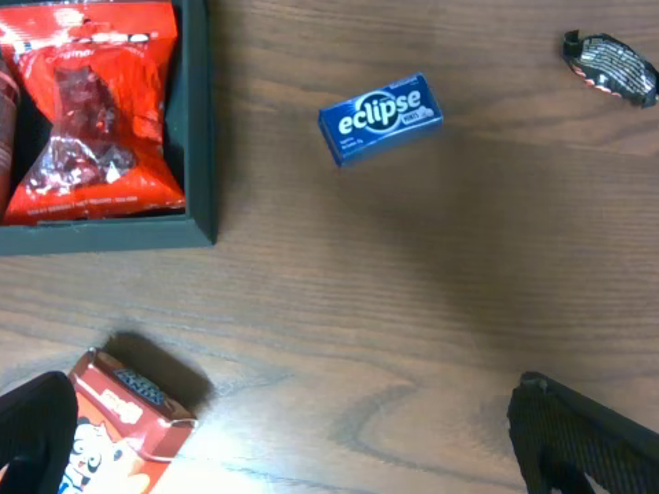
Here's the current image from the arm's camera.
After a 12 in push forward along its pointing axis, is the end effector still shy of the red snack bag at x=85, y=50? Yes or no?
No.
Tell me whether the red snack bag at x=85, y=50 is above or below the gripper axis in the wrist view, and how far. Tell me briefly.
2.6 in up.
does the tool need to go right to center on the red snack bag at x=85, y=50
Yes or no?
No.
